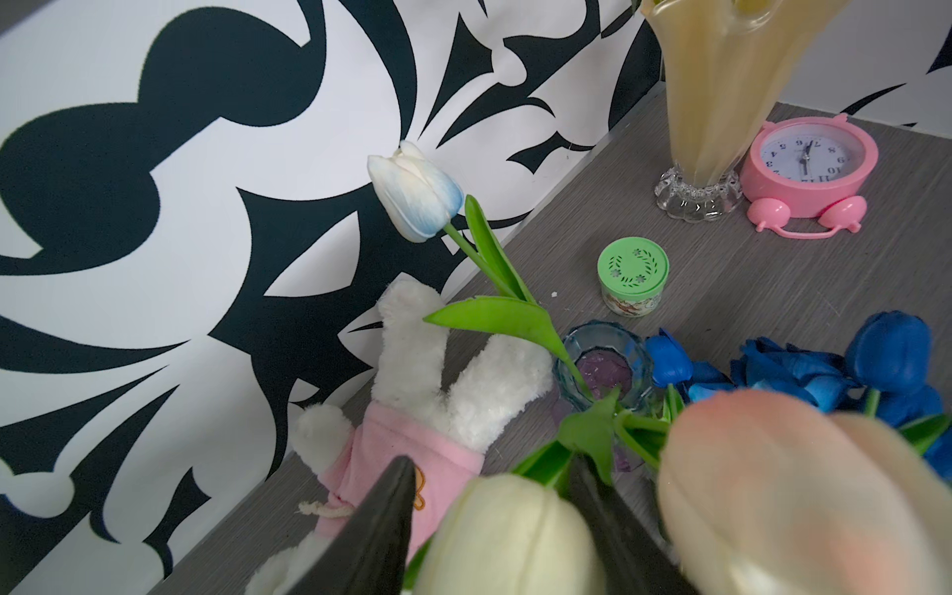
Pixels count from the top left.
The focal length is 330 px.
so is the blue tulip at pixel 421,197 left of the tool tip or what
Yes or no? Yes.
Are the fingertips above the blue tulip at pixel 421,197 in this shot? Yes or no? No.
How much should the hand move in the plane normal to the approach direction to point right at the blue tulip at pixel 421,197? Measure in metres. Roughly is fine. 0.03 metres left, 0.05 metres up.
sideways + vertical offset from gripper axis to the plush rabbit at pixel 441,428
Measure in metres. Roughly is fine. 0.04 metres left, 0.15 metres down.
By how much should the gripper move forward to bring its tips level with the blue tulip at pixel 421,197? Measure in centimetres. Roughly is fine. 9 centimetres.
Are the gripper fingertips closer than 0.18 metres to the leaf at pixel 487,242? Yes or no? Yes.
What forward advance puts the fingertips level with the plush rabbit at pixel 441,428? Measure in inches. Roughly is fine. 6 inches.
